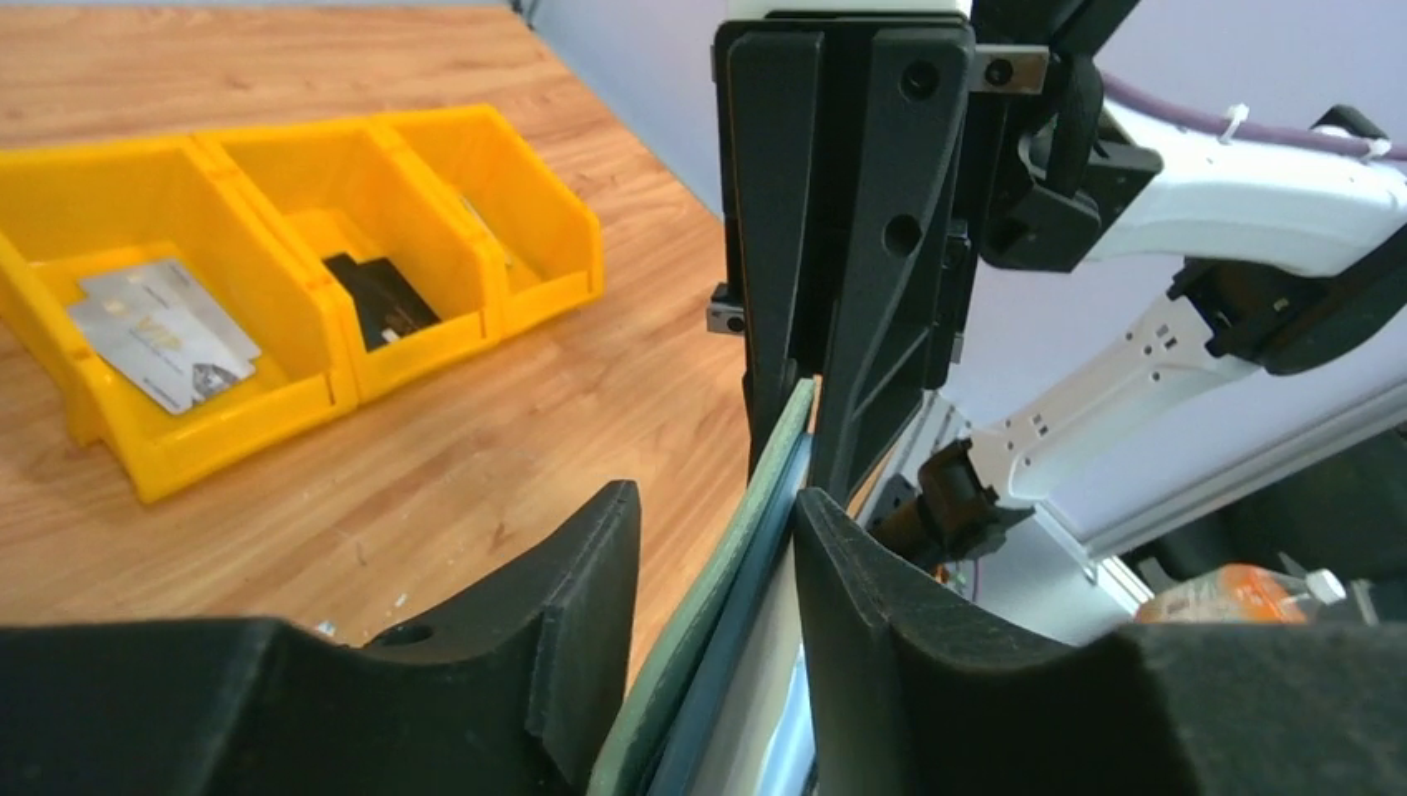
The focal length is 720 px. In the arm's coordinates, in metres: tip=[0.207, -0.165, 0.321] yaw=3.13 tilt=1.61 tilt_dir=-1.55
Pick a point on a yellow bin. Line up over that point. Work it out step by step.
Yellow bin: at (115, 206)
Going straight down, the gripper lands: below the image
Error right in the image ≈ -0.249 m
Error up in the image ≈ 0.264 m
Image right, in the arm's axes = (cos(yaw), sin(yaw)) = (cos(3.13), sin(3.13)) = (-1.000, 0.012)
Image up, in the arm's axes = (-sin(yaw), cos(yaw)) = (-0.012, -1.000)
Move = error right × image right + error up × image up = -0.249 × (-1.000, 0.012) + 0.264 × (-0.012, -1.000) = (0.246, -0.267) m
Goal = tip + move = (0.207, -0.165) + (0.246, -0.267) = (0.453, -0.432) m
Length of the move = √(0.246² + (-0.267)²) = 0.363 m
Already lined up (within 0.02 m)? 0.363 ≥ 0.02, so no
